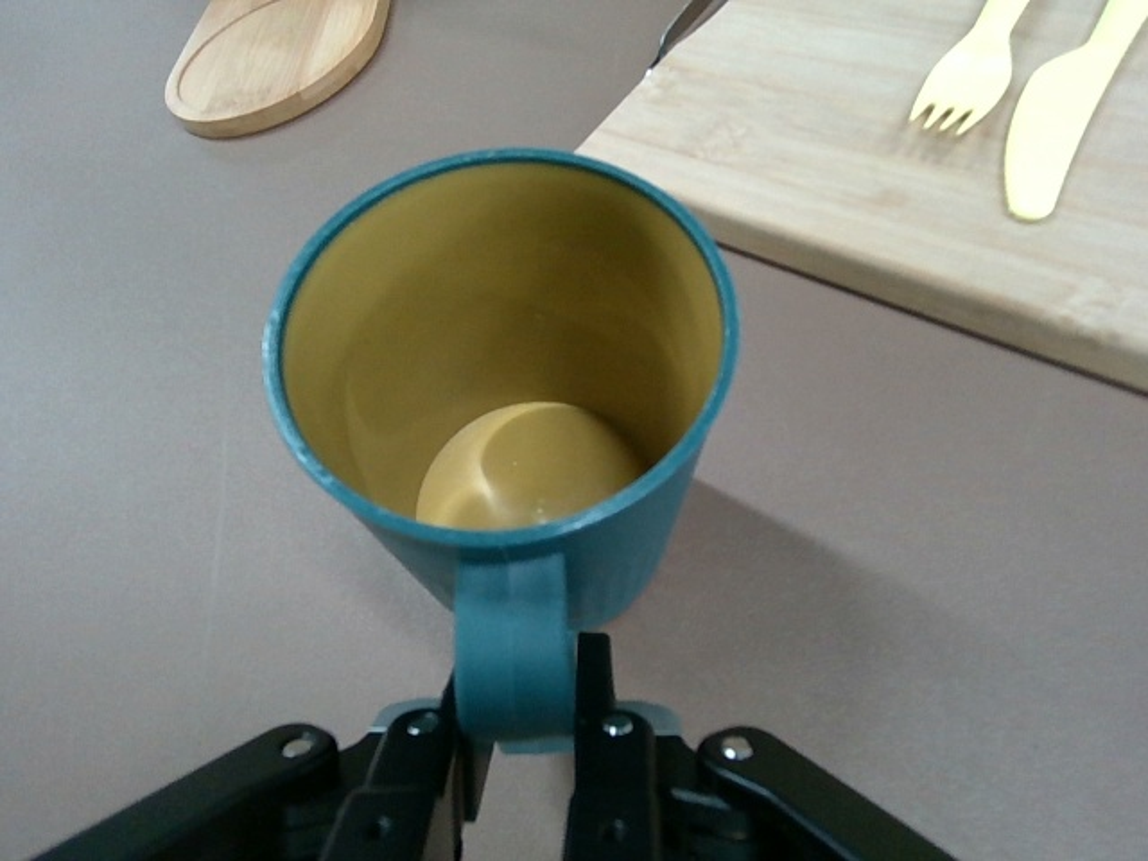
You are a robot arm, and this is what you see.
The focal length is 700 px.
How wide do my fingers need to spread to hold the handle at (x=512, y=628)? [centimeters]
1.8 cm.
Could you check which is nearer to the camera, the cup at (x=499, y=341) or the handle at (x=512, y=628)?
The handle.
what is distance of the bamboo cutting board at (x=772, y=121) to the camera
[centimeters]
26.1 cm.
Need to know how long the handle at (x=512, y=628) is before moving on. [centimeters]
2.9 cm.
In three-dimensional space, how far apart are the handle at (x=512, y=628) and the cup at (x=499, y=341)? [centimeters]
8.8 cm.
